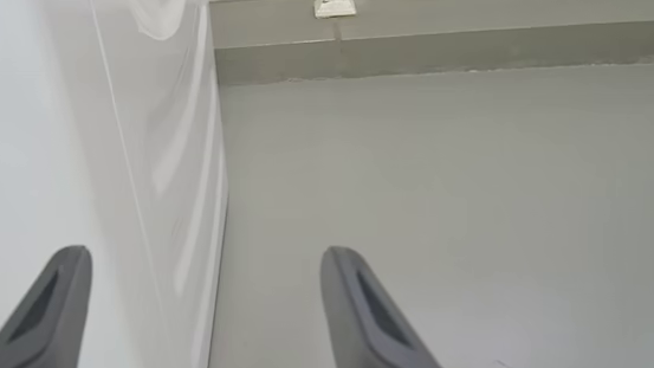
* **straight-line distance the surface at 619,148 to the surface at 442,214 (millimeters):** 283
* **straight-line distance the surface at 375,165 to the surface at 584,327 (millimeters):** 335
* **straight-line distance the surface at 379,113 to the surface at 375,230 (millimeters):** 288
* **depth order the surface at 226,184 vs the surface at 379,113 - farther:** surface at 379,113
* **the surface at 442,214 depth value (millimeters):** 762
* **depth at the surface at 584,327 (millimeters):** 622
